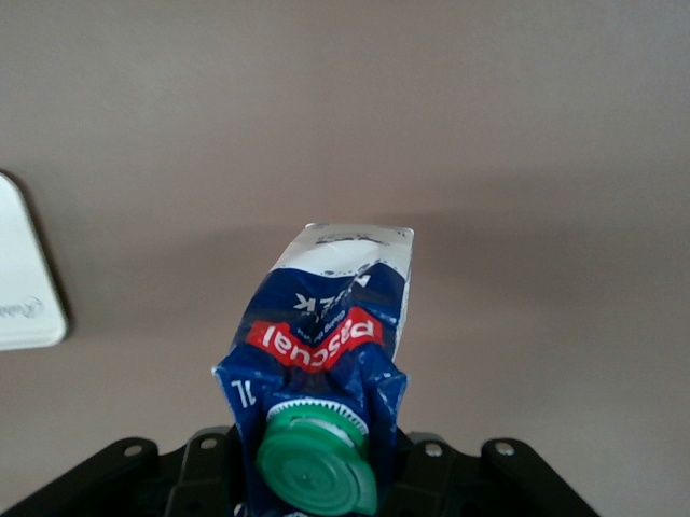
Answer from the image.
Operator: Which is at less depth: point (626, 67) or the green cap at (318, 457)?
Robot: green cap at (318, 457)
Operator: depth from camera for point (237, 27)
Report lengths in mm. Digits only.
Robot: 414
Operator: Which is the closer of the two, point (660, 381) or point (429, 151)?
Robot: point (429, 151)
